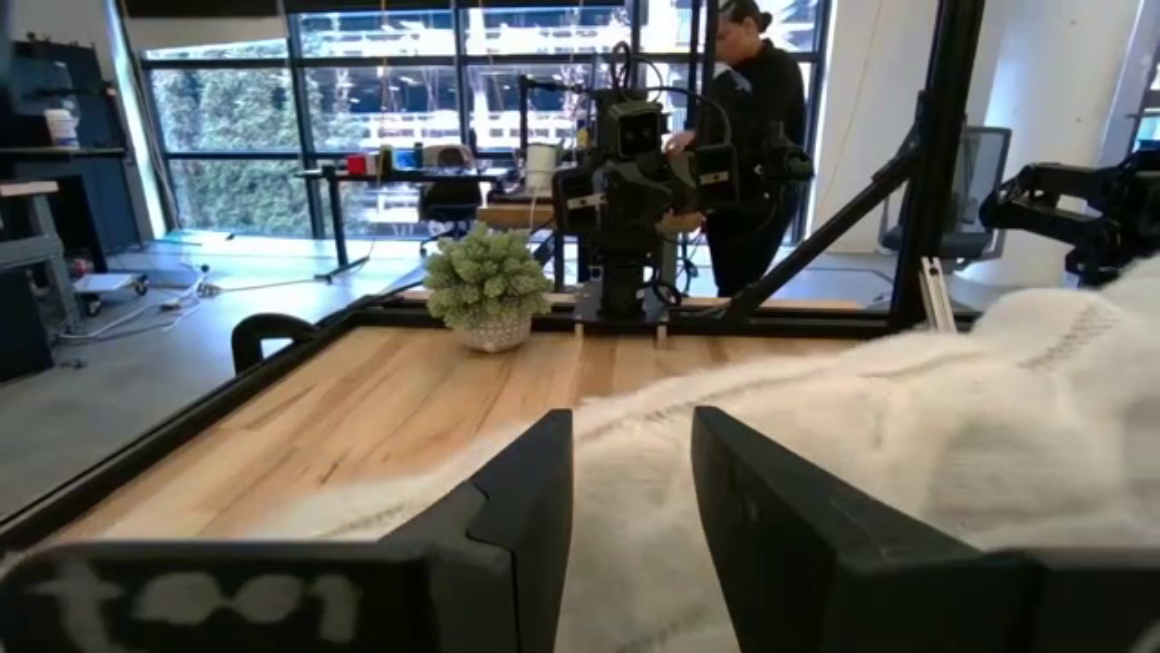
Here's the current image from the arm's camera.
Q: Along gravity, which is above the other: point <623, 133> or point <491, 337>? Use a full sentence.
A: Of point <623, 133> and point <491, 337>, point <623, 133> is higher.
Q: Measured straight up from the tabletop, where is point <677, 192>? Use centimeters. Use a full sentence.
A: Measured up from the tabletop, point <677, 192> is at 20.3 cm.
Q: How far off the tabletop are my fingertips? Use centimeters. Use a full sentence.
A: The fingertips are 21.5 cm off the tabletop.
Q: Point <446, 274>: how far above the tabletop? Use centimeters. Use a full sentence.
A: Relative to the tabletop, the height of point <446, 274> is 9.8 cm.
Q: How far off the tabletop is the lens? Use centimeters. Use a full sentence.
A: The lens's height over the tabletop is 27.0 cm.
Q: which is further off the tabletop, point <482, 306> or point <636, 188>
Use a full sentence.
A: The one that's higher is point <636, 188>.
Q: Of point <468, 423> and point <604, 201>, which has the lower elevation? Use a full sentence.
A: The one that's lower is point <468, 423>.
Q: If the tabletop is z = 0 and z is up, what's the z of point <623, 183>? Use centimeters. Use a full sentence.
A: Point <623, 183> is 20.8 cm above the tabletop.
